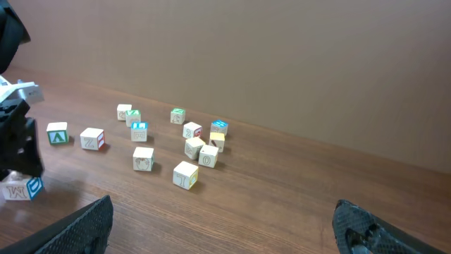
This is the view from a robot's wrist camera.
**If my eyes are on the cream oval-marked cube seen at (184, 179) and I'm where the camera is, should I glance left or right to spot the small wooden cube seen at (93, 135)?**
Left.

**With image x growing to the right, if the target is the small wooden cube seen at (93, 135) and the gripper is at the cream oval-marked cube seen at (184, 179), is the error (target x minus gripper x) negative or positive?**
Negative.

